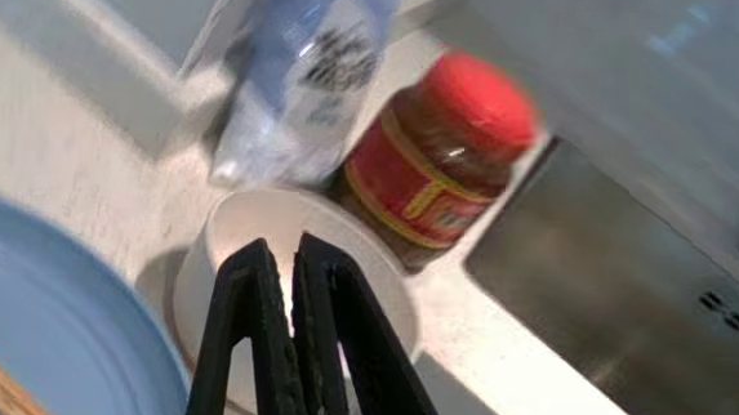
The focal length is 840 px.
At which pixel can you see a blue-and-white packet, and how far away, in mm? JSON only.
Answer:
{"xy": [314, 58], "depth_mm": 477}

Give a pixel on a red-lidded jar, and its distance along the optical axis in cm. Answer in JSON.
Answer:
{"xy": [444, 150], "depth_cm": 47.8}

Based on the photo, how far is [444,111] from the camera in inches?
18.90

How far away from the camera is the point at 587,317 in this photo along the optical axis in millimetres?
1000

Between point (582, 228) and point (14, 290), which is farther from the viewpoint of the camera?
point (582, 228)

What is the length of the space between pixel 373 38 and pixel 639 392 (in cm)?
66.0

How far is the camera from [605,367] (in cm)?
101.1

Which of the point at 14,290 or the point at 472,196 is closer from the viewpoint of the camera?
the point at 14,290

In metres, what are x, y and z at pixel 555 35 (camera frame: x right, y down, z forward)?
(0.216, -0.203, 1.093)

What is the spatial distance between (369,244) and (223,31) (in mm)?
153

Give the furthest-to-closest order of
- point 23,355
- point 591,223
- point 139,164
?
point 591,223, point 139,164, point 23,355

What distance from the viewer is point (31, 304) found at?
31.4 centimetres

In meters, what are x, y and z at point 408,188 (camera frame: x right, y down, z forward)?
(0.019, -0.009, 0.488)

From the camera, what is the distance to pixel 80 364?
311mm

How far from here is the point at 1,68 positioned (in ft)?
1.459

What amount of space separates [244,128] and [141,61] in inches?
2.67

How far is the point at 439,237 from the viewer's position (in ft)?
1.639

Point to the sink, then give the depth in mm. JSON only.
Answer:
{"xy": [693, 337], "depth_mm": 955}

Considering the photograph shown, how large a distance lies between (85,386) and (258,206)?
0.415 feet

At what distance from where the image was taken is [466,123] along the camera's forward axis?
476mm
